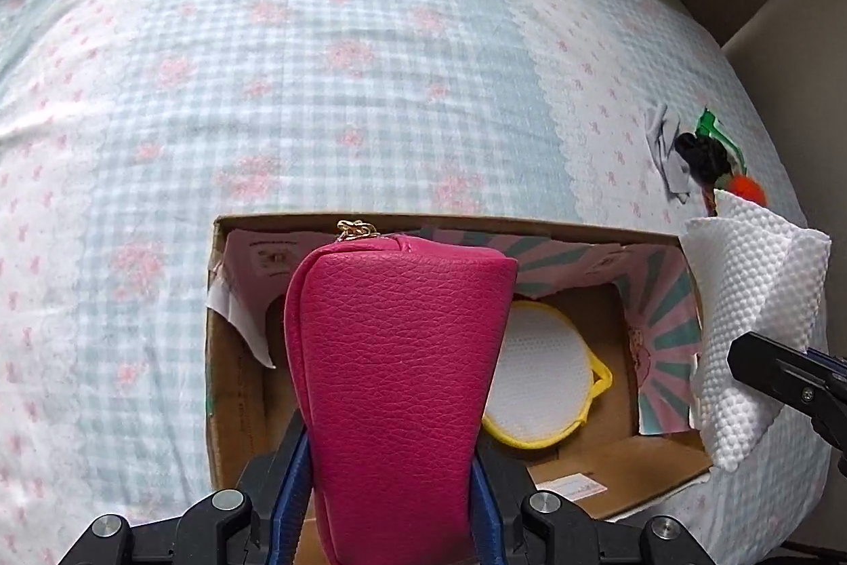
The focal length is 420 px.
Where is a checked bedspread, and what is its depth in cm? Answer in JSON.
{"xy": [116, 173], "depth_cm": 28.1}
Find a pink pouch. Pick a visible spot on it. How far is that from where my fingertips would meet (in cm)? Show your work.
Where the fingertips would meet: pixel (388, 426), depth: about 13.1 cm
Pink pouch: pixel (398, 391), depth: about 9.8 cm
Forward = object depth - fingertip depth = 9.8 - 13.1 = -3.3 cm
Right of the fingertips: about 0.3 cm
Down from the fingertips: about -1.7 cm
Total distance = sqrt(forward^2 + right^2 + down^2) = sqrt((-3.3)^2 + 0.3^2 + (-1.7)^2) = 3.7 cm
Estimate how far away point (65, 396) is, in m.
0.242
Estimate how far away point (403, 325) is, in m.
0.097
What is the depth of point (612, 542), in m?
0.066
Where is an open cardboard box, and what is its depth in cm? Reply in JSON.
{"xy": [231, 397], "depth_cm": 19.3}
